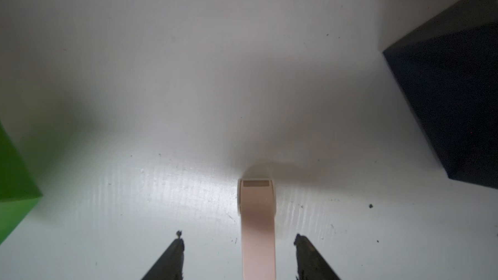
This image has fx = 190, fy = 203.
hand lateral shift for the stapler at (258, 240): 13 millimeters right
